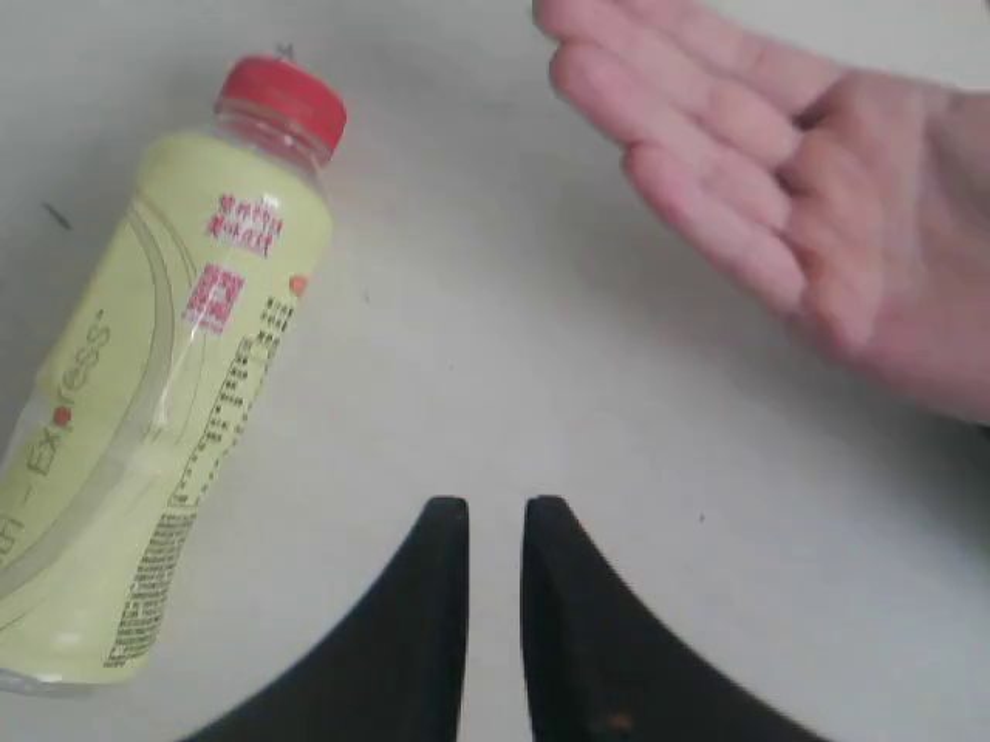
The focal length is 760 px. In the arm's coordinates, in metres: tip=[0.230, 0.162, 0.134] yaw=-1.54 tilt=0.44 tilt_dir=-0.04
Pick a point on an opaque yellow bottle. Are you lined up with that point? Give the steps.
Opaque yellow bottle: at (157, 387)
Going straight down, the gripper lands at: (466, 465)
Offset right in the picture: about -0.088 m
Offset up in the picture: about 0.025 m
Picture right, in the arm's axes = (cos(yaw), sin(yaw)) = (cos(-1.54), sin(-1.54)) = (0.031, -1.000)
Picture up, in the arm's axes = (-sin(yaw), cos(yaw)) = (1.000, 0.031)
Move = offset right * picture right + offset up * picture up = -0.088 * (0.031, -1.000) + 0.025 * (1.000, 0.031) = (0.022, 0.089) m
New position = tip + move = (0.230, 0.162) + (0.022, 0.089) = (0.252, 0.251) m
Distance to move = sqrt(0.022^2 + 0.089^2) = 0.092 m
Lined up (within 0.02 m)? 0.092 >= 0.02, so no
